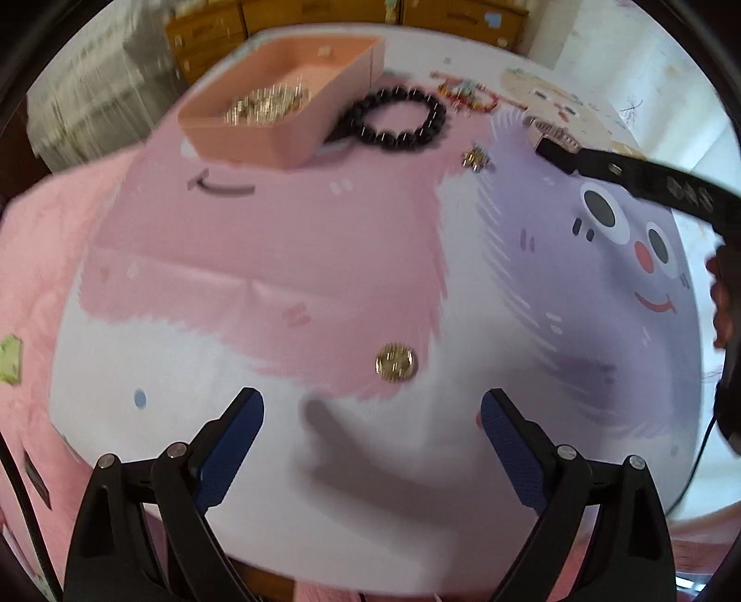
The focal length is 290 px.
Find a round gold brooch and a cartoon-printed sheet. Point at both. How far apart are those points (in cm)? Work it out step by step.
Round gold brooch: at (394, 360), depth ≈ 14.6 cm
Cartoon-printed sheet: at (533, 281), depth ≈ 15.8 cm
Difference across the image ≈ 10.1 cm
Depth difference = 15.8 − 14.6 = 1.2 cm
Total distance = √(difference across the image² + depth difference²) = √(10.1² + 1.2²) = 10.2 cm
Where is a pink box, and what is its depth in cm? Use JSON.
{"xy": [328, 72], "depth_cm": 22.6}
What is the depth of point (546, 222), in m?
0.172
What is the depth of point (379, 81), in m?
0.222
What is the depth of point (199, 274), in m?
0.160
